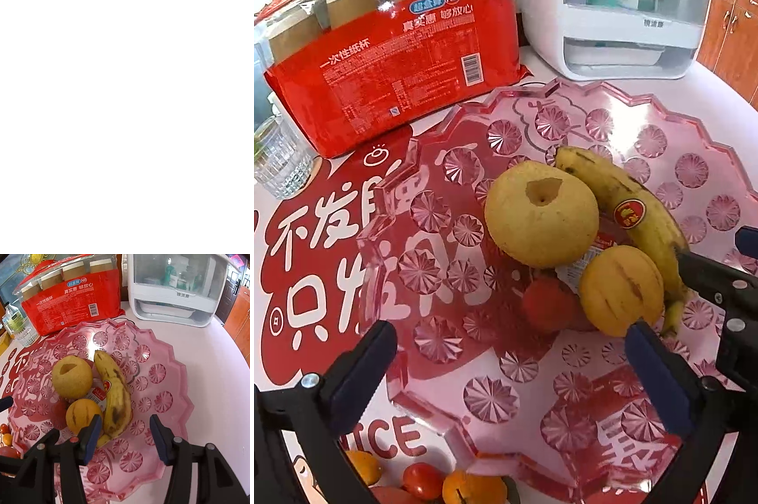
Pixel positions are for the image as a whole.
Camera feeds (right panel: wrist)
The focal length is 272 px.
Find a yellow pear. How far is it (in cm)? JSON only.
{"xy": [540, 212], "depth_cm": 14.5}
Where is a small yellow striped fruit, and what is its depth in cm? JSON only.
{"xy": [620, 296], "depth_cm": 12.8}
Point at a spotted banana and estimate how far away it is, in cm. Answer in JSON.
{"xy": [638, 212], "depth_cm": 16.3}
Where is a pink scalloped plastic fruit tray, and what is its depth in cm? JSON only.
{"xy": [725, 159], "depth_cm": 15.2}
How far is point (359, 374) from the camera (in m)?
0.074
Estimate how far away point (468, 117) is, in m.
0.185
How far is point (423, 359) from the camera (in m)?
0.120
